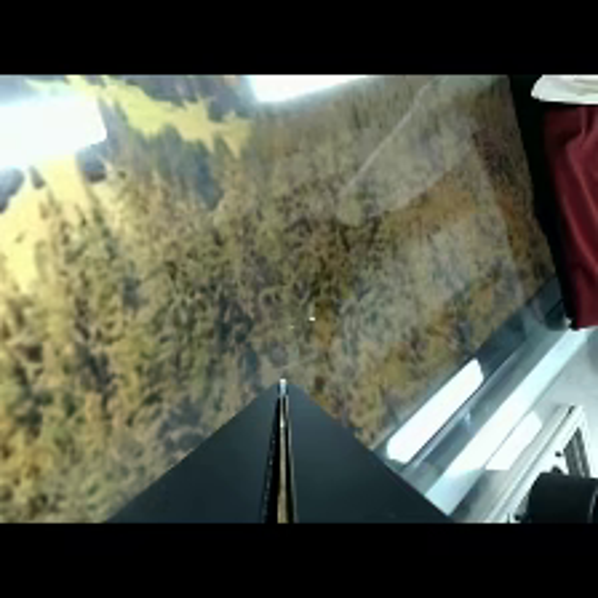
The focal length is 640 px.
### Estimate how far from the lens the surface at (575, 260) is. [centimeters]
85.4

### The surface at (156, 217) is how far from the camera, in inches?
17.3

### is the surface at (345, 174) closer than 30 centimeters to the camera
no

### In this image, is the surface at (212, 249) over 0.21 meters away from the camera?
yes

